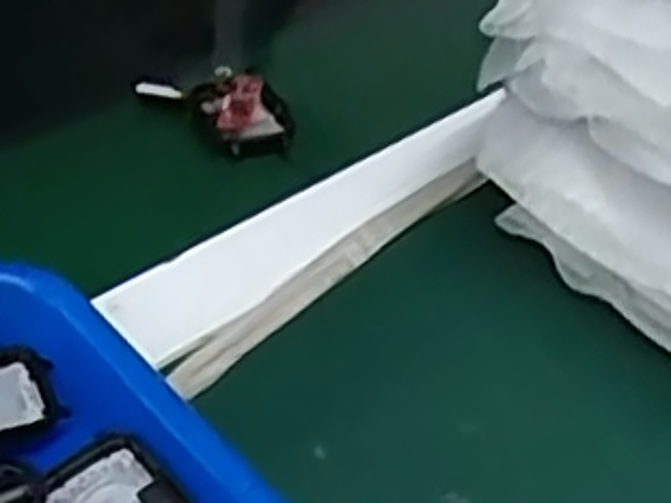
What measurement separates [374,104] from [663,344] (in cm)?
55.1

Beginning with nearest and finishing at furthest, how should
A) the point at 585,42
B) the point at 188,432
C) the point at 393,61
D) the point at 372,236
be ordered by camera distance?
the point at 188,432, the point at 585,42, the point at 372,236, the point at 393,61

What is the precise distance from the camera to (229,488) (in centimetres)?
34.7

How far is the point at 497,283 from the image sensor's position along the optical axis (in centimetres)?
47.7

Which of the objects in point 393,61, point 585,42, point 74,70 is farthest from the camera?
point 74,70

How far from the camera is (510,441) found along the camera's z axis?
42.1cm

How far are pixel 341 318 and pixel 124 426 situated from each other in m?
0.112

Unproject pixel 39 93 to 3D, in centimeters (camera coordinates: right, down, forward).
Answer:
(-26.1, -14.0, 110.2)

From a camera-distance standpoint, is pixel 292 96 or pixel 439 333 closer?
pixel 439 333

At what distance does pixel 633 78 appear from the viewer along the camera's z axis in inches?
17.04

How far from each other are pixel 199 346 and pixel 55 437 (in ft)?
0.246

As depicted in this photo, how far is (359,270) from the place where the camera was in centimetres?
47.1

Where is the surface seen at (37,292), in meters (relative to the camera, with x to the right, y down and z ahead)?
(-0.094, 0.013, 0.392)

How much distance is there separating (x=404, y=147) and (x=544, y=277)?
7.2 centimetres

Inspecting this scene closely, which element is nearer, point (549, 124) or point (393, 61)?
point (549, 124)

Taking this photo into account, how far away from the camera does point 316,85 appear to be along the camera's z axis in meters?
1.010

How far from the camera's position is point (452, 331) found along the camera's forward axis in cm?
45.6

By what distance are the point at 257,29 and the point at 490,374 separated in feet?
2.155

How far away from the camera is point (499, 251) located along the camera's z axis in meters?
0.488

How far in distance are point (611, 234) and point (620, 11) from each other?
7.7cm

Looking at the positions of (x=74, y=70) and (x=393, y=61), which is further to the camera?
(x=74, y=70)

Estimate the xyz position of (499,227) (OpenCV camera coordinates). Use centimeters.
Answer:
(6.2, -0.9, 49.2)

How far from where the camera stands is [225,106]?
533 millimetres
